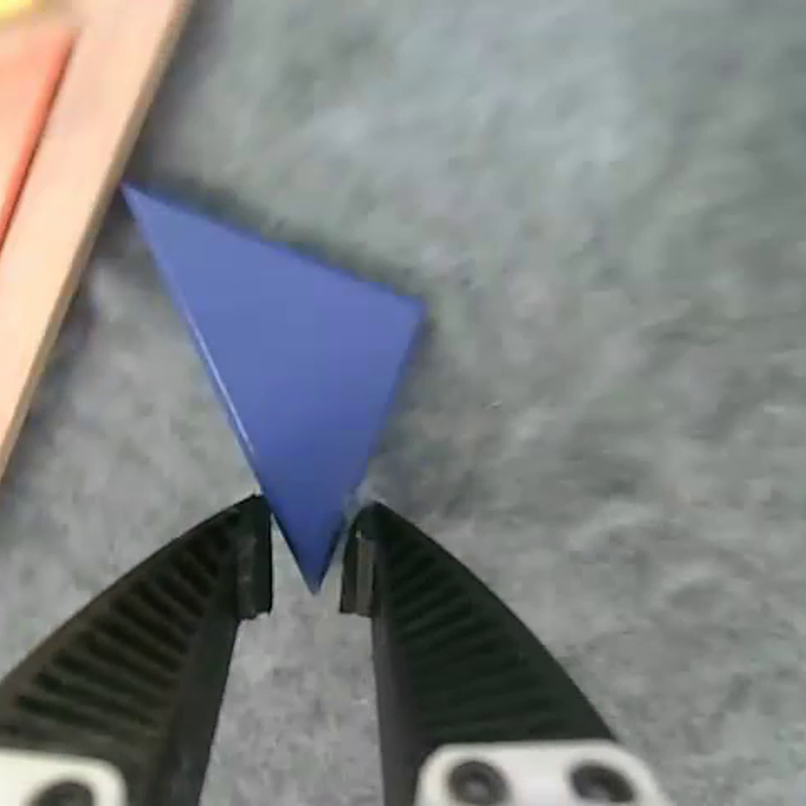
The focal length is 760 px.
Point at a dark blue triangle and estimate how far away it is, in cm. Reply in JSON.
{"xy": [282, 360], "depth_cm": 11.5}
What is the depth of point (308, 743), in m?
0.163
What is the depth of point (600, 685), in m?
0.160
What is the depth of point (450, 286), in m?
0.126
